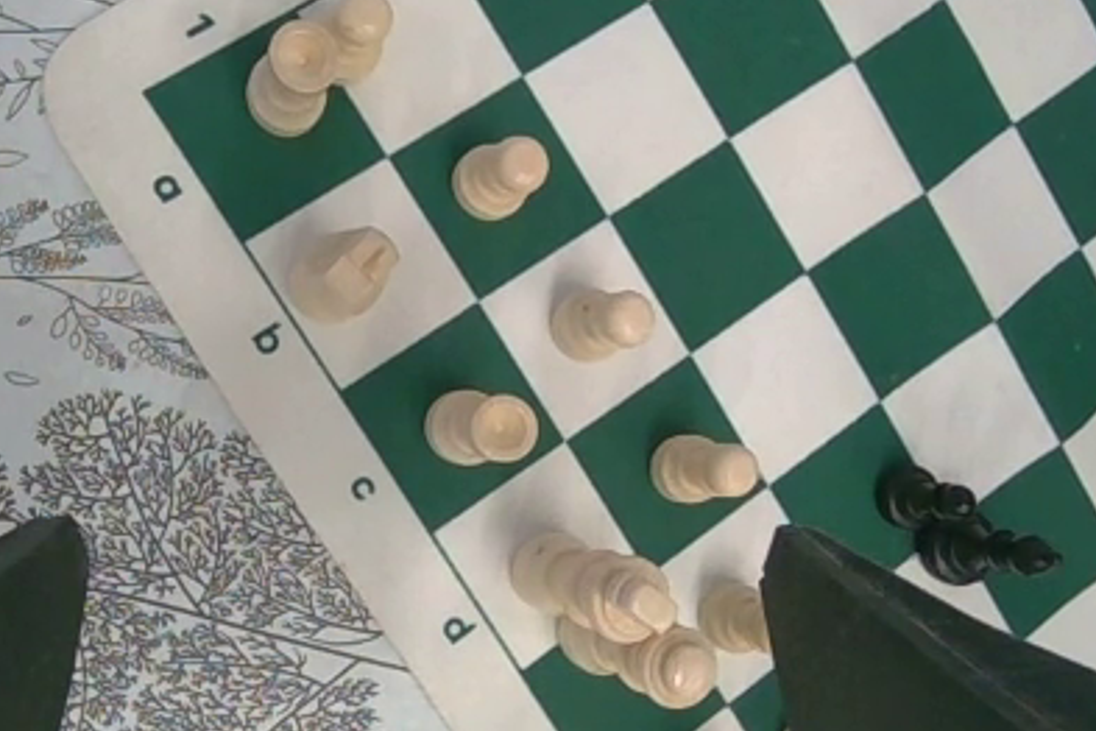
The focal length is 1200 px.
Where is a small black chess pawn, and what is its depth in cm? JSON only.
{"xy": [921, 498], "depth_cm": 28.8}
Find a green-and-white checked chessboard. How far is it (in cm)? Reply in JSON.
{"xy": [896, 29], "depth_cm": 29.5}
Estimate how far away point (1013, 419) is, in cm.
30.2
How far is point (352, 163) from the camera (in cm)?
25.8
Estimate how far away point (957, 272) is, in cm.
29.9
